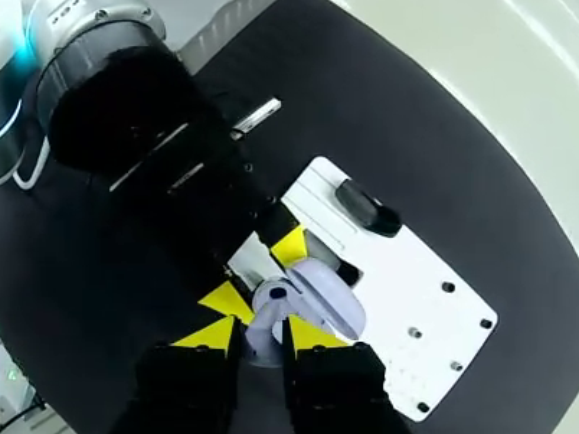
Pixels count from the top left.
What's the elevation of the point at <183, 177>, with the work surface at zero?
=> around 5.6 inches
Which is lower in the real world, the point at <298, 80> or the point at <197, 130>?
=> the point at <298, 80>
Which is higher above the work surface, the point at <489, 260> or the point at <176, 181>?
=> the point at <176, 181>
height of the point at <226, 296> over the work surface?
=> around 5.6 inches
